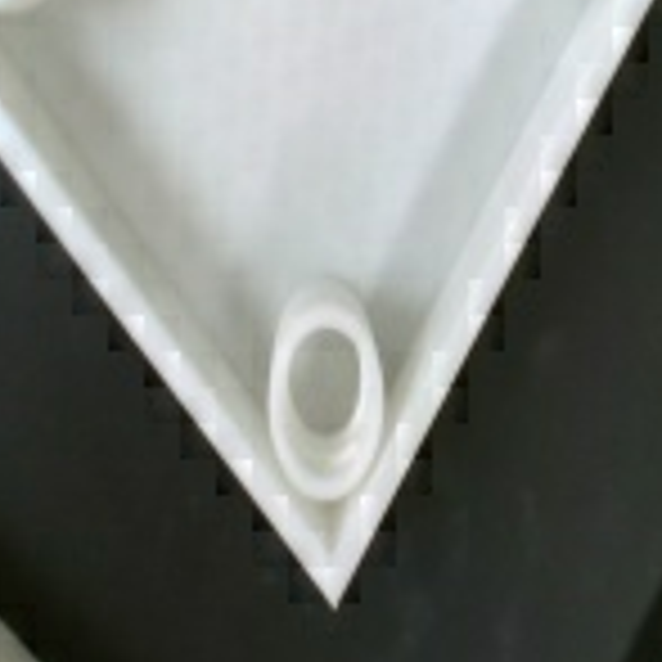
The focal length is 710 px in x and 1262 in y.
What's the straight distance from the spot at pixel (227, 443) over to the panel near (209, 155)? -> 49 millimetres.
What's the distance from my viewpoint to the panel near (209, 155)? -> 212 millimetres.
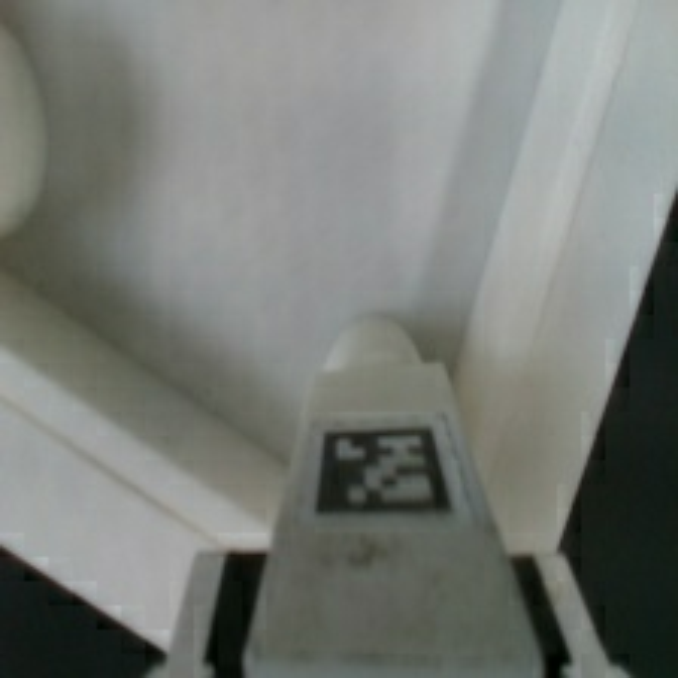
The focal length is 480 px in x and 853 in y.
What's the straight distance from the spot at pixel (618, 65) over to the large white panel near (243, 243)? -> 96 millimetres.
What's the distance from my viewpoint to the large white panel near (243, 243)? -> 135 millimetres.
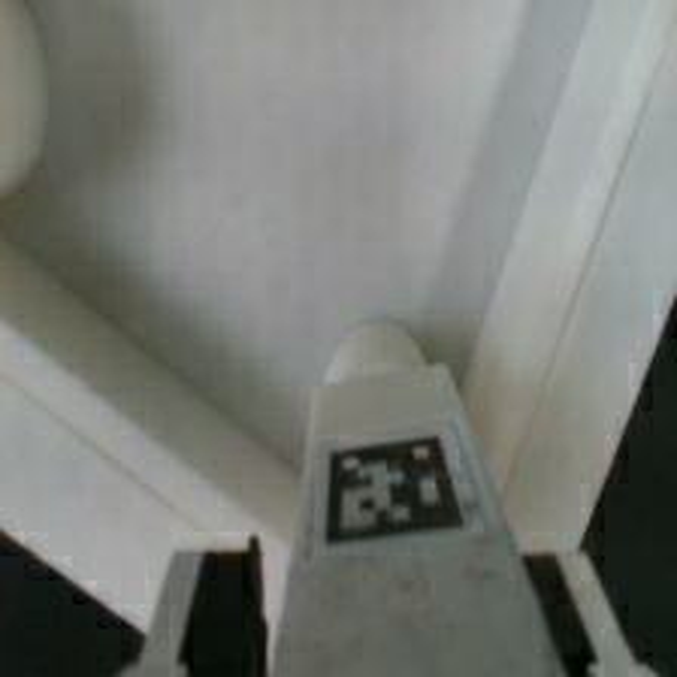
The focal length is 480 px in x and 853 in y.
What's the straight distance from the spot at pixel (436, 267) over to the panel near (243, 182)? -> 55 millimetres.
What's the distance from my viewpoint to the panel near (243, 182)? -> 128 millimetres.
